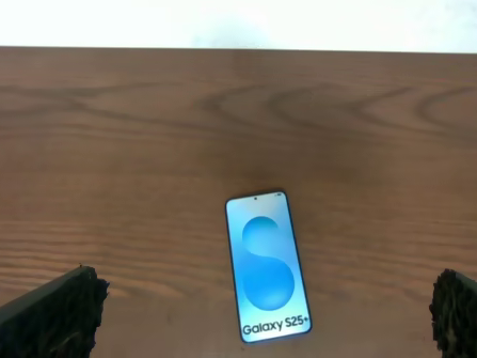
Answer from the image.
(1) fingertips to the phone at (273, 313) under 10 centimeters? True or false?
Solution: False
